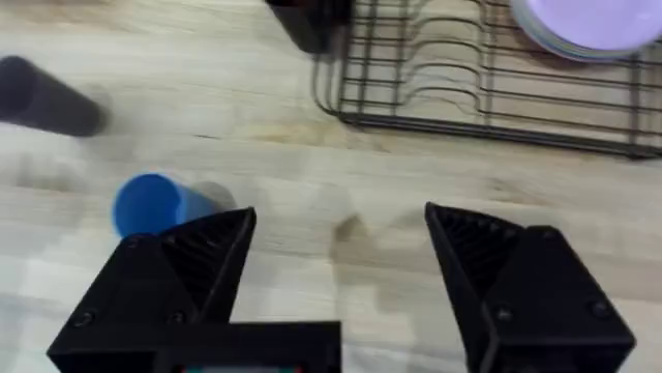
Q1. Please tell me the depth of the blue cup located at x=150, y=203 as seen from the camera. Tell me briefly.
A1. About 41.8 centimeters.

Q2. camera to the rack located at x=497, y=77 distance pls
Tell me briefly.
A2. Maybe 45.9 centimeters.

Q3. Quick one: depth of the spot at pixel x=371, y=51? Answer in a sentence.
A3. It's roughly 47.9 centimeters from the lens.

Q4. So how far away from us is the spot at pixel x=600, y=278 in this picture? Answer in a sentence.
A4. I'd say 41.6 centimeters.

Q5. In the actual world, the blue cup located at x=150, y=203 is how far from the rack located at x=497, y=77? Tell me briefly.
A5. Close to 43.0 centimeters.

